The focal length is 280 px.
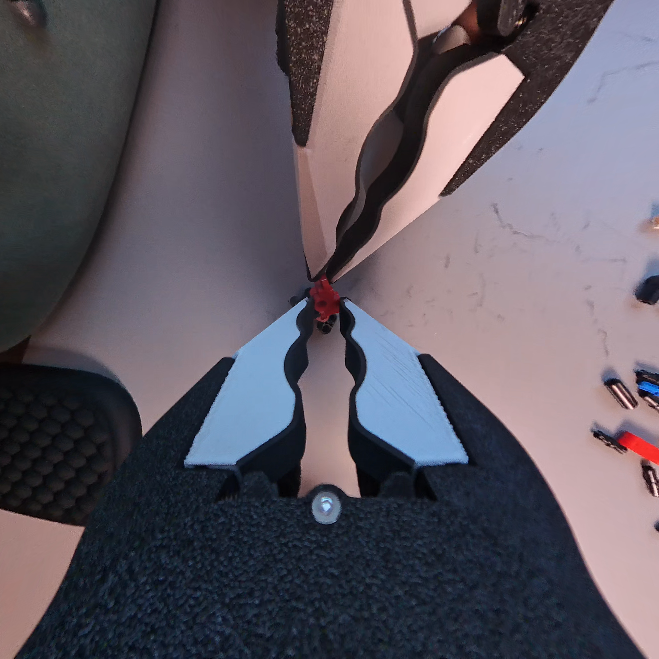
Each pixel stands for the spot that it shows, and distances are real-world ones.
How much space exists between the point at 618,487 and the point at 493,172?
0.197 metres

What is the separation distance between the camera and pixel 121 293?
21.5cm

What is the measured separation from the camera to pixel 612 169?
0.484 feet

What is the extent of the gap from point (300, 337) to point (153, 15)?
9.77 inches

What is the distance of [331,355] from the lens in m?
0.188

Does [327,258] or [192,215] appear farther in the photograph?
[192,215]

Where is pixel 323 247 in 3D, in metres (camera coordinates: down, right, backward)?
(-0.036, -0.003, -0.123)

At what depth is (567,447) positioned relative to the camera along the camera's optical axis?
0.165 meters

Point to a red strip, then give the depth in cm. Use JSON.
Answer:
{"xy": [638, 446], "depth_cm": 15.1}

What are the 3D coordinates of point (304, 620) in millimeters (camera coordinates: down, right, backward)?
(41, -3, -39)

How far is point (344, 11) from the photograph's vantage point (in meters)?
0.069

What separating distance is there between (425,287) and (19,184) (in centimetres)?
24.4

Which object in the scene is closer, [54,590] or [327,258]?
[327,258]

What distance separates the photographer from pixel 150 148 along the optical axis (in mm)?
198

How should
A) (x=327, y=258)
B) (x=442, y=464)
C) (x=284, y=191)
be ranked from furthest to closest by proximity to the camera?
1. (x=284, y=191)
2. (x=327, y=258)
3. (x=442, y=464)

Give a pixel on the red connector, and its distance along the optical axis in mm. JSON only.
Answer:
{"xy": [322, 296], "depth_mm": 148}

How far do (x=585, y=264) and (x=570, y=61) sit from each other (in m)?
0.107

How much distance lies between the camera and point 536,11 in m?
0.076

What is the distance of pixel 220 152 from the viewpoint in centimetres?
18.9
